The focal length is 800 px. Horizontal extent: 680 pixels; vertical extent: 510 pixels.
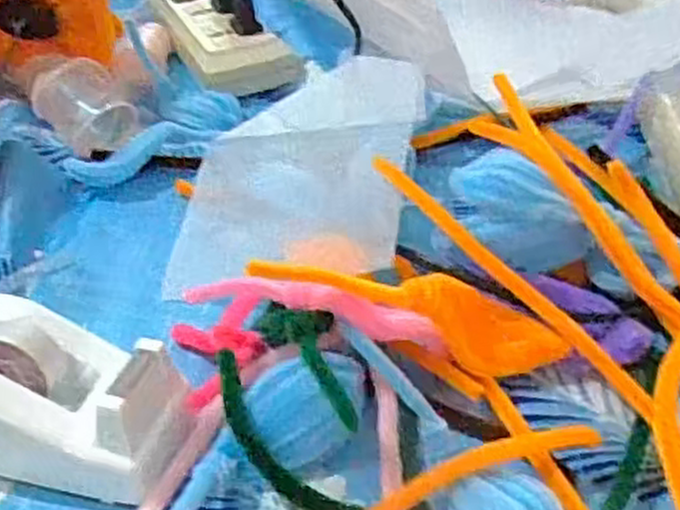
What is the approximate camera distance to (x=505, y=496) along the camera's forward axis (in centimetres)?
26.3

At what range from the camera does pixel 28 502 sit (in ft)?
0.94

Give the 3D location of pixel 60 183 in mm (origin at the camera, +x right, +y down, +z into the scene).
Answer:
(-159, -41, 445)

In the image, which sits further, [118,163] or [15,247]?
[118,163]

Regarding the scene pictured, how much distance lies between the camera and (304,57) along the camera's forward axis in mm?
557

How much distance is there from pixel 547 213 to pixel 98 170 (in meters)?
0.25

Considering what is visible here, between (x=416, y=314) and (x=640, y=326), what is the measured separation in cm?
9.4

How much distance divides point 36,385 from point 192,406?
2.28 inches

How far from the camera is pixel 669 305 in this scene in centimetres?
32.0

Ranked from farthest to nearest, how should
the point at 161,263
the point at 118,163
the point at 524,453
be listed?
the point at 118,163 → the point at 161,263 → the point at 524,453

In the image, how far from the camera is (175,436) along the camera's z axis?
295mm

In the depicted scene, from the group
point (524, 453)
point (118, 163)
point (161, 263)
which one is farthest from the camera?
point (118, 163)

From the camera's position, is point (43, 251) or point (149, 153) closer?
point (43, 251)

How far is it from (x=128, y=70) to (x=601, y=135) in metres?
0.29

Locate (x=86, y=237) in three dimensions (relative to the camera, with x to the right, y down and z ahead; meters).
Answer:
(-0.134, -0.010, 0.417)

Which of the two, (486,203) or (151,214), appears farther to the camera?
(151,214)

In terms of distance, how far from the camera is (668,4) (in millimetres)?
575

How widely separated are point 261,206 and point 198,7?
24.1 centimetres

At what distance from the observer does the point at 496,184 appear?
36.1cm

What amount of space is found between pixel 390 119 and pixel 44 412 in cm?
24.7

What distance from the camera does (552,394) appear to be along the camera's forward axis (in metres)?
0.33

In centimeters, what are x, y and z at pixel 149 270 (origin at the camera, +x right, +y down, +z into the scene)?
(-9.4, 0.8, 39.0)

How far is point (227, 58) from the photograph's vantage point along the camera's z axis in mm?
527
